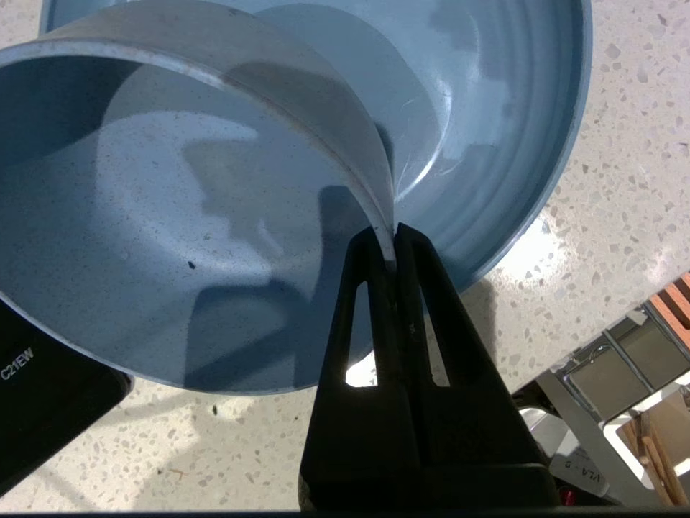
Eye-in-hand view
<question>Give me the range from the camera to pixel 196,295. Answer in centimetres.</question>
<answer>18.1 cm</answer>
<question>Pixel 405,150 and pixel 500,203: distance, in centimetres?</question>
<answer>4.5 cm</answer>
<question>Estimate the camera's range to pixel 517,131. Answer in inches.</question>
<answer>6.6 in</answer>
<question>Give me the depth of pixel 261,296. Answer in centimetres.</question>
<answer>18.1 cm</answer>
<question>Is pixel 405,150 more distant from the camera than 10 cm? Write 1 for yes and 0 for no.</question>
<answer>1</answer>
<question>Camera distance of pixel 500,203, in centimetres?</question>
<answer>16.7 cm</answer>
